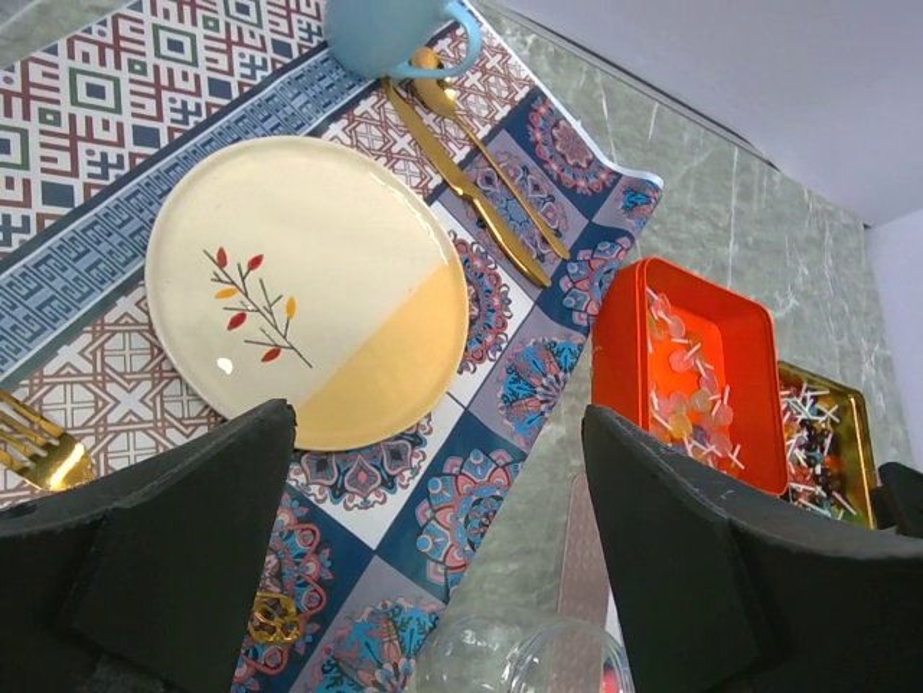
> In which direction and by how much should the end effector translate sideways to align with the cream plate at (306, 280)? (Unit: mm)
That's 94 millimeters to the left.
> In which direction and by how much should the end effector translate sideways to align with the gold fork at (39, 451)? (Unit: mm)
That's 199 millimeters to the left.
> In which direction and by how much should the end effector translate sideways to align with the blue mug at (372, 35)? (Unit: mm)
That's 58 millimeters to the left.
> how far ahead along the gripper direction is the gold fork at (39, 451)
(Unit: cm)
5.1 centimeters more.
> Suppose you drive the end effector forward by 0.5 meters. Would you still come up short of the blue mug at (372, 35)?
no
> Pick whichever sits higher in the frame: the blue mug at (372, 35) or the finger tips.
In the frame, the blue mug at (372, 35) appears higher than the finger tips.
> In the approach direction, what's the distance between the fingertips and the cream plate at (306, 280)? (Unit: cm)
18.0 centimeters along the approach axis.
